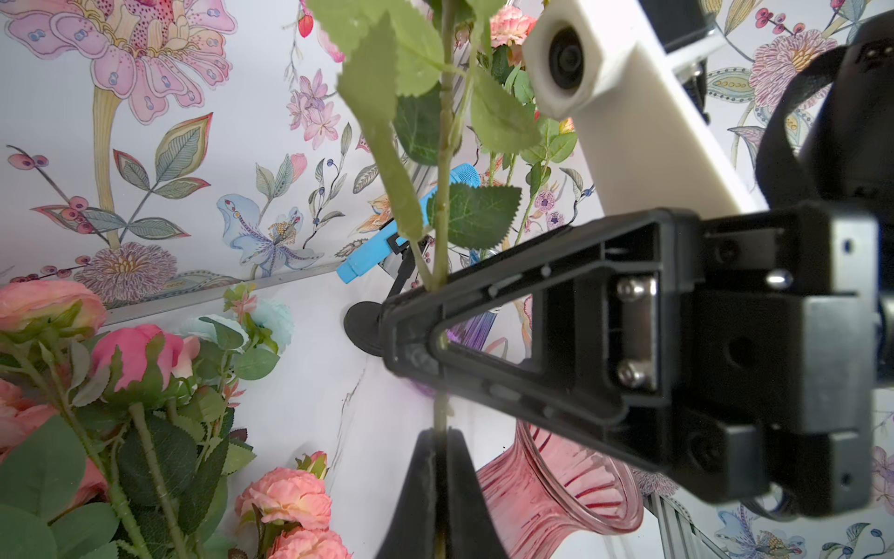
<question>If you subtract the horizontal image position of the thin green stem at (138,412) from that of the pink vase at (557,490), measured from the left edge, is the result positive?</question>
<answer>Yes.</answer>
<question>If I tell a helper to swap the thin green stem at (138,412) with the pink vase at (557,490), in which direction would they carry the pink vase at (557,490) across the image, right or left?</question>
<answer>Left.</answer>
